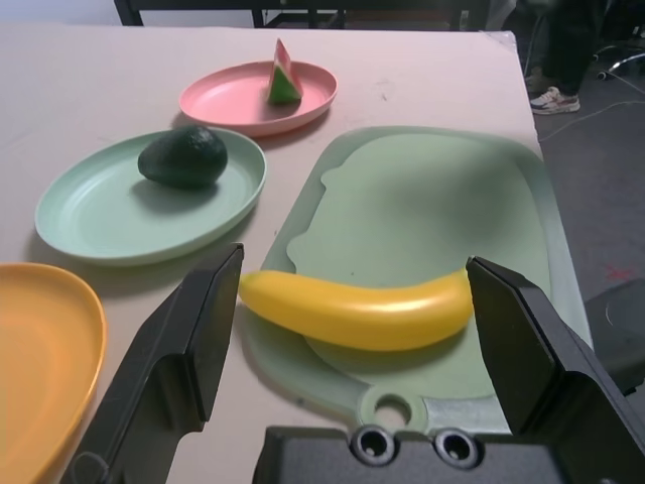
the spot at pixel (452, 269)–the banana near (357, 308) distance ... 0.09m
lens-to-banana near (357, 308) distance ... 0.21m
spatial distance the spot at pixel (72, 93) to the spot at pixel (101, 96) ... 0.06m
